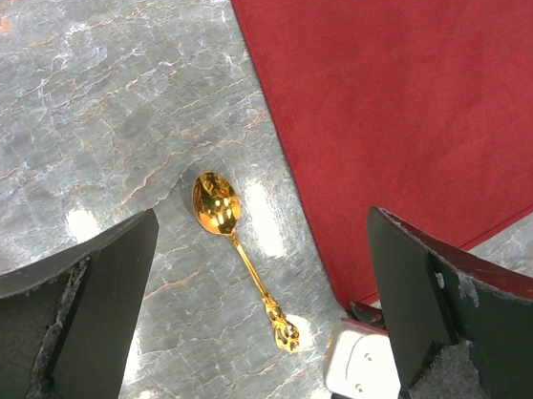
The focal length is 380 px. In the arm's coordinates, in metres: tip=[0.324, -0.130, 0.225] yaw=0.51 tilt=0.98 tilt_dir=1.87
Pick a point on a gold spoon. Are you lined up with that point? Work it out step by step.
Gold spoon: at (216, 203)
Going straight down, the gripper lands at: (199, 207)
Gap right in the picture ≈ 0.014 m
Gap up in the picture ≈ 0.004 m
Picture right, in the arm's axes = (cos(yaw), sin(yaw)) = (cos(0.51), sin(0.51)) = (0.873, 0.488)
Picture up, in the arm's axes = (-sin(yaw), cos(yaw)) = (-0.488, 0.873)
Move = gap right × picture right + gap up × picture up = 0.014 × (0.873, 0.488) + 0.004 × (-0.488, 0.873) = (0.010, 0.010) m
Target = tip + move = (0.324, -0.130) + (0.010, 0.010) = (0.334, -0.120) m
Distance to move = √(0.010² + 0.010²) = 0.014 m
Lined up (within 0.02 m)? 0.014 < 0.02, so yes
